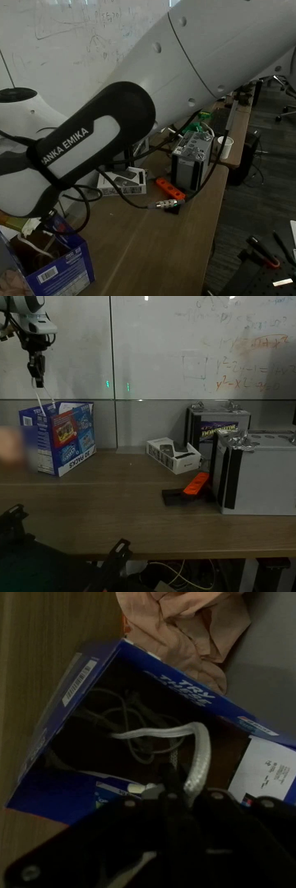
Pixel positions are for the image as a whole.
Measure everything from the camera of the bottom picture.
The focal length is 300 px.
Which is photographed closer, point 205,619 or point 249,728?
point 249,728

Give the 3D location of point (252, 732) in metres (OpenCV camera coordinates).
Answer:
(0.123, -0.009, 0.371)

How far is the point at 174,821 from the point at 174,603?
37.1cm

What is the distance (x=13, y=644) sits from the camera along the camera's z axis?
401mm

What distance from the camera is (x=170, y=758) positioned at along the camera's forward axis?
0.522m

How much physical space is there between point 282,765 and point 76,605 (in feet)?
1.122

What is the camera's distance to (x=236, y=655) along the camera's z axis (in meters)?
0.520

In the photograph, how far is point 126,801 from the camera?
0.394ft

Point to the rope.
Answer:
(202, 756)

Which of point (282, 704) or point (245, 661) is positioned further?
point (245, 661)

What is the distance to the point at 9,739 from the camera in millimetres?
431

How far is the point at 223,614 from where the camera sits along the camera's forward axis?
450mm

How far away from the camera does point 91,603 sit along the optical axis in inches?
16.69

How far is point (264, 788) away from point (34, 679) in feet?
1.122

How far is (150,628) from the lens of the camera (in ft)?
1.392

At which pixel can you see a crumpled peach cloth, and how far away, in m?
(187,633), 0.445 m

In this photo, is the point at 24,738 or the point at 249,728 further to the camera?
the point at 24,738

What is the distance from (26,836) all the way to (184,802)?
0.434 meters

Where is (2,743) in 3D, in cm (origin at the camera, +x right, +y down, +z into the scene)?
(-21.4, 0.5, 42.9)
